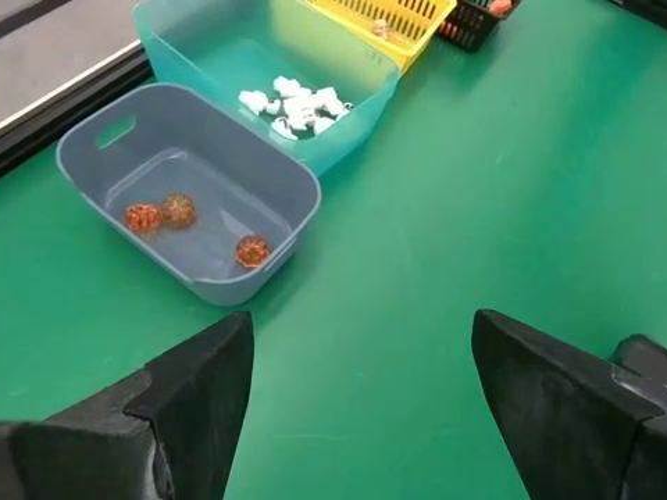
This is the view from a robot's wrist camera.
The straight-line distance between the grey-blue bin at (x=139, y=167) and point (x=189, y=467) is 31.1 cm.
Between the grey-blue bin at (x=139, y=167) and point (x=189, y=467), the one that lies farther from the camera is the grey-blue bin at (x=139, y=167).
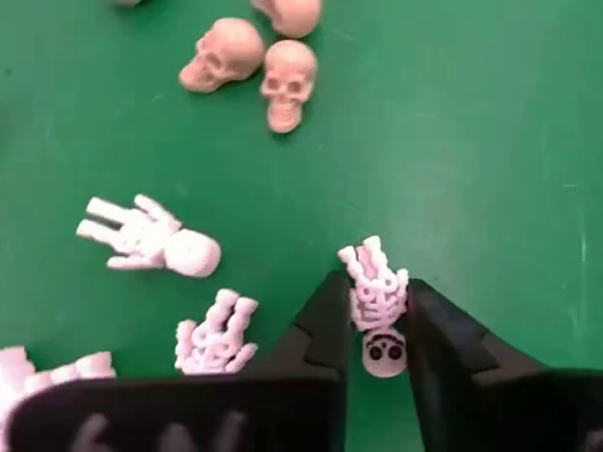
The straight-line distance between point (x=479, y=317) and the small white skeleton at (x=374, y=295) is 3.0 cm.
